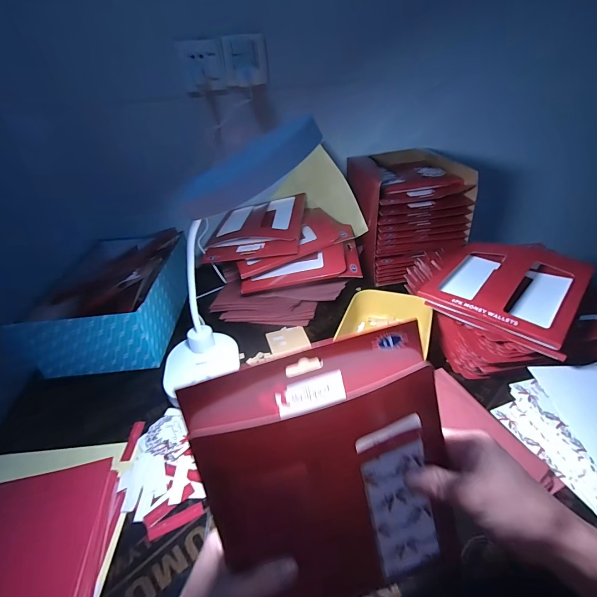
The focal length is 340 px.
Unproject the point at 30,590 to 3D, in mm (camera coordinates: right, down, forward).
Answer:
(-354, 387, 453)

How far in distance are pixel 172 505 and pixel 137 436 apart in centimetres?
12.2

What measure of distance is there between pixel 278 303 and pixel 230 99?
0.460 m

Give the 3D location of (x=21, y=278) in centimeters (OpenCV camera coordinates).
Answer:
(-46.0, -3.3, 56.8)

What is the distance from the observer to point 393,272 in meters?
0.768

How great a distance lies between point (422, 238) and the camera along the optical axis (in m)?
0.732

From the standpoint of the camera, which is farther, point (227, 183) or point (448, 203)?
point (227, 183)

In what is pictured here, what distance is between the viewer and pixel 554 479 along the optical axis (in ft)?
1.310

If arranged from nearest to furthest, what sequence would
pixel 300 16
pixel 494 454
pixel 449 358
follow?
pixel 494 454 → pixel 449 358 → pixel 300 16

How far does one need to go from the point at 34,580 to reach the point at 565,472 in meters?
0.700

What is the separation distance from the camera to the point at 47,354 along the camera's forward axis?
568mm

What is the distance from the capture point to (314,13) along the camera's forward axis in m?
1.005

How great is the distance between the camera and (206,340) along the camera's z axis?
590mm

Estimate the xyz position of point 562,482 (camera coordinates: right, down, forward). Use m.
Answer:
(0.306, 0.214, 0.398)

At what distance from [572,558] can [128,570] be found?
39.1 cm

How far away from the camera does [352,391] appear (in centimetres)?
27.8

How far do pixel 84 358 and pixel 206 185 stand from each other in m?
0.466

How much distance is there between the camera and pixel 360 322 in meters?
0.665

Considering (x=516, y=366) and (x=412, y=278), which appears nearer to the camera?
(x=516, y=366)

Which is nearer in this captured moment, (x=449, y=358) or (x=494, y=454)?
(x=494, y=454)

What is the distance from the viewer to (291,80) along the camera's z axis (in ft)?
3.665

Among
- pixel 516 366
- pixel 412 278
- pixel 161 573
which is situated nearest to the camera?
pixel 161 573

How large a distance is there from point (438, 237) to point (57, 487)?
0.801 m
